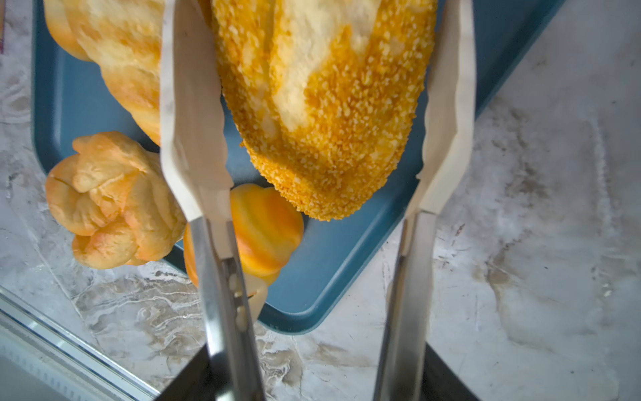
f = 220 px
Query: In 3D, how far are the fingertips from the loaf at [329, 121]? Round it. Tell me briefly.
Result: Right now, the loaf at [329, 121] is 8 centimeters from the gripper tips.
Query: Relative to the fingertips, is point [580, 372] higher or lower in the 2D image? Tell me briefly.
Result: Point [580, 372] is lower in the 2D image.
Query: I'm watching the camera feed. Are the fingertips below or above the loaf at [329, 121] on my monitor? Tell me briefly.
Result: The fingertips appear below the loaf at [329, 121] in the picture.
